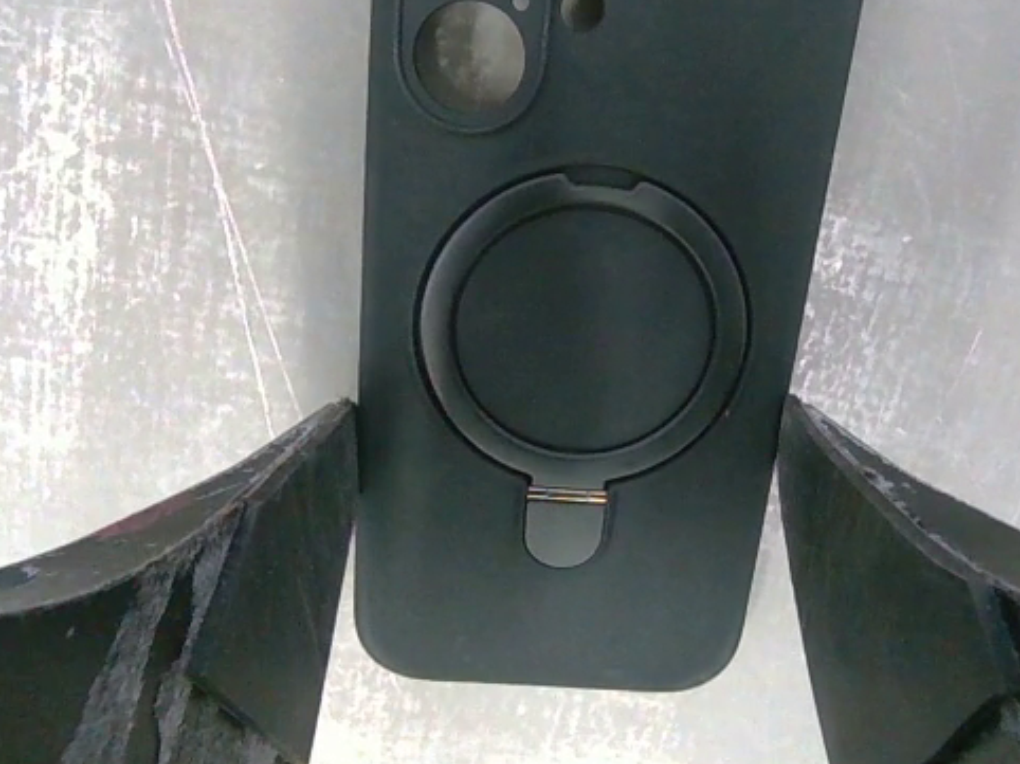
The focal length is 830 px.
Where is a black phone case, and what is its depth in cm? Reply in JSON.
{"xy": [591, 246], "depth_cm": 13.6}
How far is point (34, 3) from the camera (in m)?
0.130
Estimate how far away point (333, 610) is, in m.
0.126
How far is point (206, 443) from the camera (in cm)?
15.4
